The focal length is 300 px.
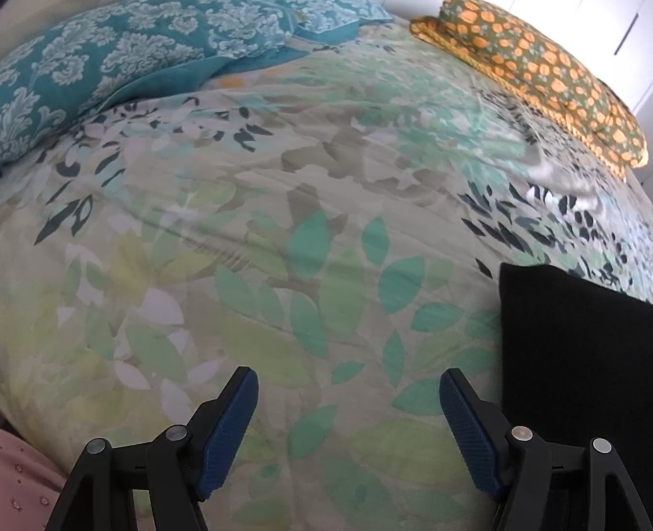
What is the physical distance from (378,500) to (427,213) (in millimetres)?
254

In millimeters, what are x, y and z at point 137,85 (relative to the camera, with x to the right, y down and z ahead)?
(-264, -255, 303)

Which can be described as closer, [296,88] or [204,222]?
[204,222]

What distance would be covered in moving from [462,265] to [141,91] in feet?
1.504

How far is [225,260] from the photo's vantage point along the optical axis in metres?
0.208

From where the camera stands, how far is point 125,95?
0.302 m

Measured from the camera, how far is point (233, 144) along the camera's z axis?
29.1 centimetres

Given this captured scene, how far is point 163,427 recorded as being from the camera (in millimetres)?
133

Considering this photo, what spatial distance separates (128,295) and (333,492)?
17.9 centimetres

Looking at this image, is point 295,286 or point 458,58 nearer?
point 295,286

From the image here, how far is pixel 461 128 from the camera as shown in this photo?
43.5cm

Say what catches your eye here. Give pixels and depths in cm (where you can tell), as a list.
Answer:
- black pants (611, 361)
- leaf-print bedspread (272, 242): 22.5 cm

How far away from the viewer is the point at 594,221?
15.48 inches

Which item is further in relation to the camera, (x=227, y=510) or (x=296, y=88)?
(x=296, y=88)

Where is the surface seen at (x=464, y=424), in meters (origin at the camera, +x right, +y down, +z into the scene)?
(0.044, 0.051, 0.080)

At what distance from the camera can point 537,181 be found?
404mm

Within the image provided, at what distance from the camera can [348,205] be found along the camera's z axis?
26.6 centimetres

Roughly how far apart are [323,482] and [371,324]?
4.23 inches
